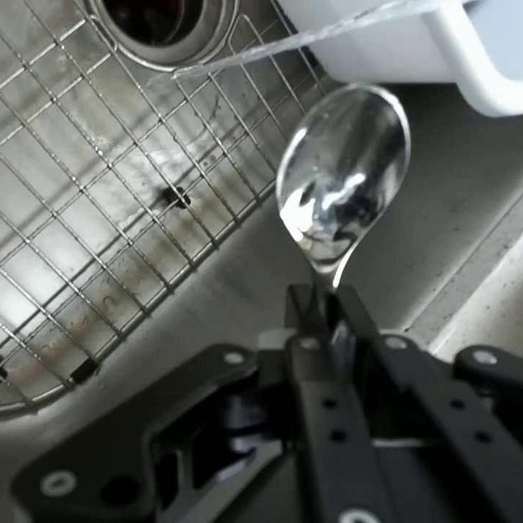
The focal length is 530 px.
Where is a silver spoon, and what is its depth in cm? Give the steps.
Pixel: (345, 160)
Edge pixels: (290, 142), (388, 206)
Size in pixels = √((388 - 290)² + (206 - 142)²) = 117 px
Real size ≈ 3.7 cm
Distance from the camera = focal length × real size / size in pixels = 530 × 3.7 / 117 = 16.8 cm
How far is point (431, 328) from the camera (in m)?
0.274
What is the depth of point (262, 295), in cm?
39.1
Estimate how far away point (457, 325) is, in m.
0.274
